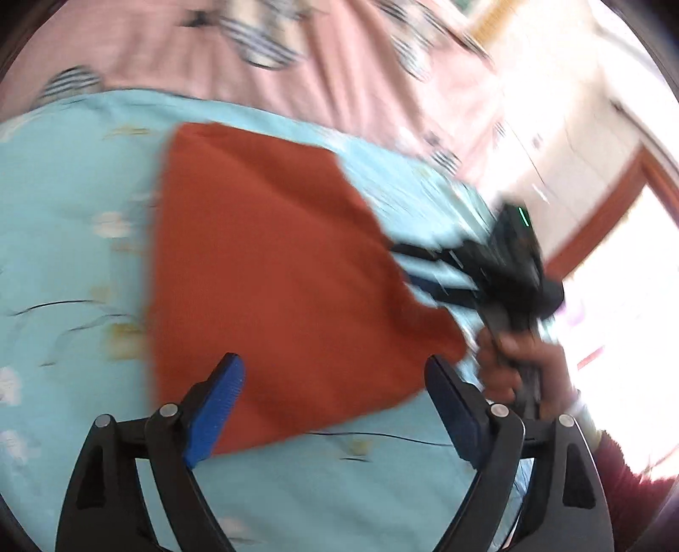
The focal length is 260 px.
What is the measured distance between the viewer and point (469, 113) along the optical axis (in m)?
0.551

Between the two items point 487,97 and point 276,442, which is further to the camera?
point 487,97

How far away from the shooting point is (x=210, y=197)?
0.208 meters

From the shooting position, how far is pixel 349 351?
0.671ft

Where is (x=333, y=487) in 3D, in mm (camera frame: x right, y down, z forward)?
(0, 133, 135)

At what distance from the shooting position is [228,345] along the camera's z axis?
0.157 m

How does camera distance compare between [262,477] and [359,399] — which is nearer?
[262,477]

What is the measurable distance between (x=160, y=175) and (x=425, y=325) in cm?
30.2

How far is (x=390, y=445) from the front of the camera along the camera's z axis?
0.179 m

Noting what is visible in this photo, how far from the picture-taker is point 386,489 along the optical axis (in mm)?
152

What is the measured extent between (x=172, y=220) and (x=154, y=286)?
62 millimetres

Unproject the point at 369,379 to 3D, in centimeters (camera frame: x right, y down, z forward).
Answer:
(2.8, 7.5, 19.9)

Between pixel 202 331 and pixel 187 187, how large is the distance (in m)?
0.139

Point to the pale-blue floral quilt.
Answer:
[64, 255]

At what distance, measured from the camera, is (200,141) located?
9.34 inches

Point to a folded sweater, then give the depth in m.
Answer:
(276,276), 0.205 m

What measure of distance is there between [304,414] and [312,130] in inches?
16.95

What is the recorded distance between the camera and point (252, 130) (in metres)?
0.332

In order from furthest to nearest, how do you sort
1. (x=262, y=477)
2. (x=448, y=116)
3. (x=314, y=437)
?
(x=448, y=116) → (x=314, y=437) → (x=262, y=477)
